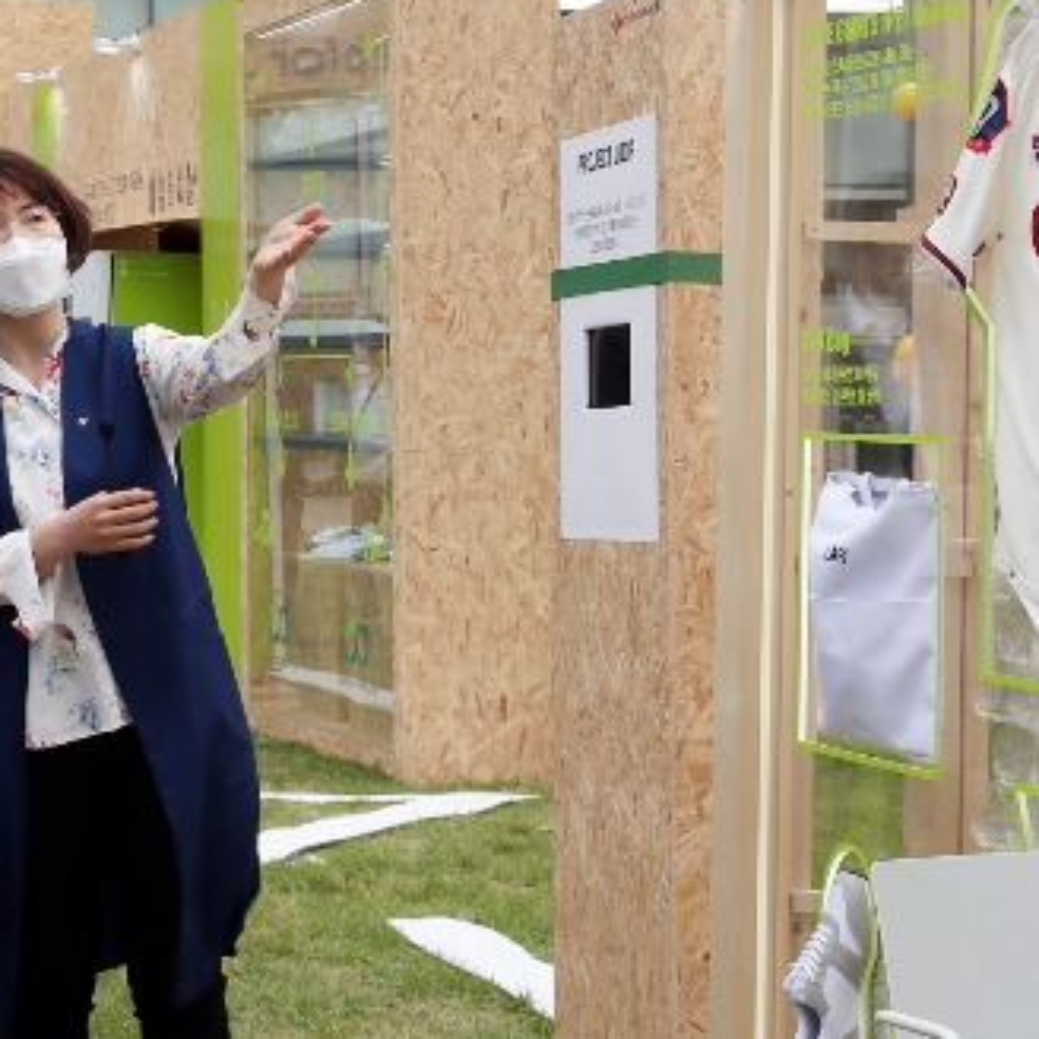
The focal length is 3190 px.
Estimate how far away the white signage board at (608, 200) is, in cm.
619.5
